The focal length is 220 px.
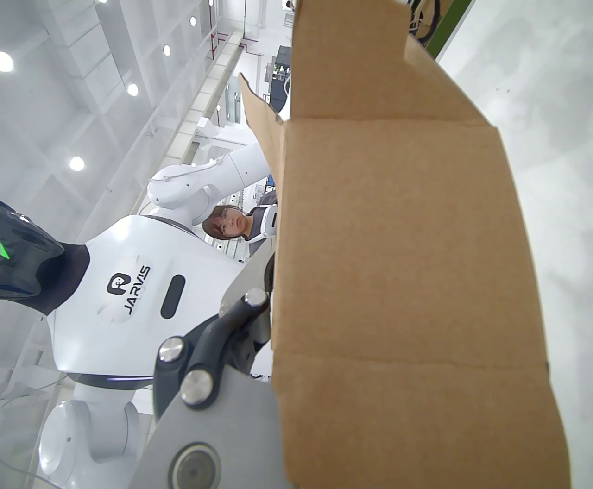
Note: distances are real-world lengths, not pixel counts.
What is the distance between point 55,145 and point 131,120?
1485mm

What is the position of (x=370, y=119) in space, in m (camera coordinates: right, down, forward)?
(0.025, -0.036, 0.069)

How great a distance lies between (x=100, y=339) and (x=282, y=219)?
15.18 inches

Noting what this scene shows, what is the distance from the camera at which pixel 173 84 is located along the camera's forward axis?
16.843ft

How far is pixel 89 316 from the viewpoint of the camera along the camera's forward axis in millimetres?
297

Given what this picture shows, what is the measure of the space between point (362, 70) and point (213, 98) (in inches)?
279.51

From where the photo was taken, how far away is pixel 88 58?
3393 millimetres

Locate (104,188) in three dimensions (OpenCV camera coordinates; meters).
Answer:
(-3.553, -0.802, 4.065)

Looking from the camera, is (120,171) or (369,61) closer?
(369,61)

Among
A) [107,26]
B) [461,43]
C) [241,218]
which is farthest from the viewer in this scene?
[107,26]

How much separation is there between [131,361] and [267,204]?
894 mm

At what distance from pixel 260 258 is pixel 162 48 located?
21.645 ft

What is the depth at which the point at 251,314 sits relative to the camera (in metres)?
0.076

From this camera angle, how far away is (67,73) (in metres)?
3.283

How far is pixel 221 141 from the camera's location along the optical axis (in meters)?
5.842

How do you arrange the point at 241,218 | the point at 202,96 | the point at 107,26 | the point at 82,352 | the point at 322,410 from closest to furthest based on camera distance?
the point at 322,410 → the point at 82,352 → the point at 241,218 → the point at 107,26 → the point at 202,96

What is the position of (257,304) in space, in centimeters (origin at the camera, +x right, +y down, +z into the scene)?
(-1.2, 2.6, 7.7)

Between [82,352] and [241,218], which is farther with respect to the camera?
[241,218]

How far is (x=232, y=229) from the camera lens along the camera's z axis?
1.103 m

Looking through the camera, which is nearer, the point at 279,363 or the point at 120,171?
the point at 279,363

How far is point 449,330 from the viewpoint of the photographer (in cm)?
5.0

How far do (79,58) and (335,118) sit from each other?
17.924 ft

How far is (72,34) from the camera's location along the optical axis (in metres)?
3.024
